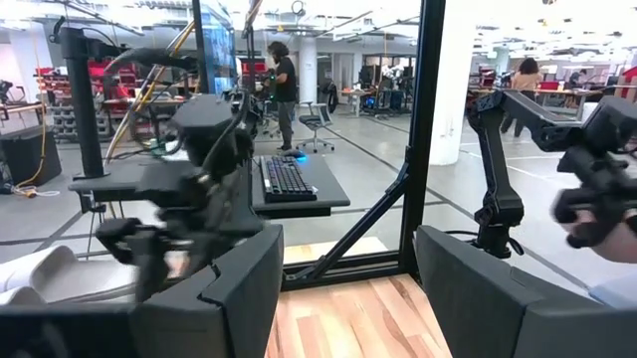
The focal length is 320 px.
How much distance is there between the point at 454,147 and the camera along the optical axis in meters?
4.30

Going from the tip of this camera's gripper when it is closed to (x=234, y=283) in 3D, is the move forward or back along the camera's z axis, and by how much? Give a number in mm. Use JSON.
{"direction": "back", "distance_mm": 45}

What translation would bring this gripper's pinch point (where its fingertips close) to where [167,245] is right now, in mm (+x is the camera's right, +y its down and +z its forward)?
(-169, 46, 222)

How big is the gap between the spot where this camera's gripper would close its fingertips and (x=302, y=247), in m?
0.76

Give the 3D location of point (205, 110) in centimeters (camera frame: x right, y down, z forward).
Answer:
(-13.2, -8.1, 36.6)

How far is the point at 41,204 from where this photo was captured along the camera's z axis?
315.4cm

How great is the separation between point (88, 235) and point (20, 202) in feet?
4.22

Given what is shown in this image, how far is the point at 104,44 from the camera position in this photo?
0.86 m

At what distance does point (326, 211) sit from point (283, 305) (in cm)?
40.9

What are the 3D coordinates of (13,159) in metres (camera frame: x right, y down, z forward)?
(-3.294, -0.240, 3.412)

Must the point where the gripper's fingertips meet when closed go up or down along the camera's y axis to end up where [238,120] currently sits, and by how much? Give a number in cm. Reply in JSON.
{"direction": "up", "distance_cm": 8.7}

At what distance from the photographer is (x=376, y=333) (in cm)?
57.5

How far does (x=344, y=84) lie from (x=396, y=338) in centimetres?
561.6

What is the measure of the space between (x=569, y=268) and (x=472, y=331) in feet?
9.38

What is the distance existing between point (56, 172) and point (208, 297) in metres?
4.88

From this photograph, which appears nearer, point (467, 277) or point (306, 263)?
point (467, 277)

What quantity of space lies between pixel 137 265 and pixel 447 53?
4.24 m

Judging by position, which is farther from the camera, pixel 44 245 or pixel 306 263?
pixel 44 245

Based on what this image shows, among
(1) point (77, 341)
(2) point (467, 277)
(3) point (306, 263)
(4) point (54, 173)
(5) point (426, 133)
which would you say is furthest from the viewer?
(4) point (54, 173)

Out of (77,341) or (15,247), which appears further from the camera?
(15,247)

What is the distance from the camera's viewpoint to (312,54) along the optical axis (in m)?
5.48

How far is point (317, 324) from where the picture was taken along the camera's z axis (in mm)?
594

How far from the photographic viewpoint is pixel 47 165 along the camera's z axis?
365.9 cm

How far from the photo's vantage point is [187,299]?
0.193ft

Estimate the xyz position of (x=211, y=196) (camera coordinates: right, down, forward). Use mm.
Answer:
(-113, 15, 331)

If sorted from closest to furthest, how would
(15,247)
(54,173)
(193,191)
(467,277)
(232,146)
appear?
(467,277) → (193,191) → (232,146) → (15,247) → (54,173)

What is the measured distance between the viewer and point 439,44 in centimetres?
59.1
